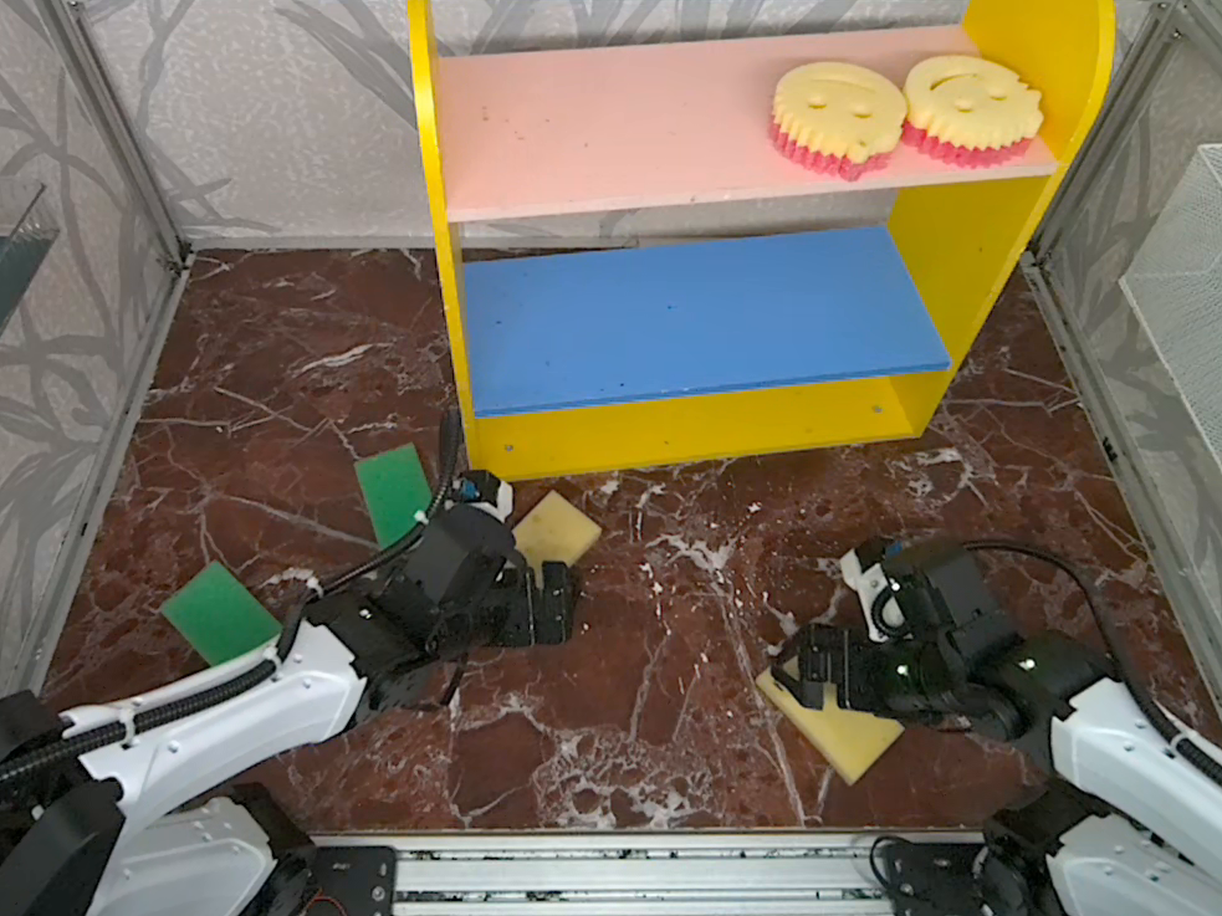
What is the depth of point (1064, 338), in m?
1.18
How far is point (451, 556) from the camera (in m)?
0.65
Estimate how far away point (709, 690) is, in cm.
86.5
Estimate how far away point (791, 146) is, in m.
0.72
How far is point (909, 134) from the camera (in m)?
0.73
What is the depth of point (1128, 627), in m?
0.91
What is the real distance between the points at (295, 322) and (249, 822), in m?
0.63
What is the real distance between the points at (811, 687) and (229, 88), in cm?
90.2
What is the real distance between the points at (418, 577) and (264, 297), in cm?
63.3
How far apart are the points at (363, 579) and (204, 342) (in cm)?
57.7
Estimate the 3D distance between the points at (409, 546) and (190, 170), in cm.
72.2
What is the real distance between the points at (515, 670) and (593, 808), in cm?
14.1
